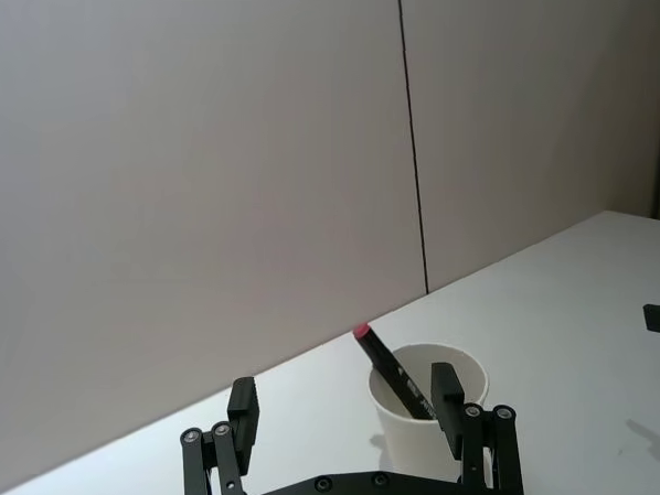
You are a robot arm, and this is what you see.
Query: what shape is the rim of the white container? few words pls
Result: round, circular opening
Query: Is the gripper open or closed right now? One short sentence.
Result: The gripper is open.
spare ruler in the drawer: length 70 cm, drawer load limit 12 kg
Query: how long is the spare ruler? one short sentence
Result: The spare ruler is 70 cm long.
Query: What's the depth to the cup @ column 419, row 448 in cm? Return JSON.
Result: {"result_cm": 28.2}
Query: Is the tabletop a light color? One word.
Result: Yes
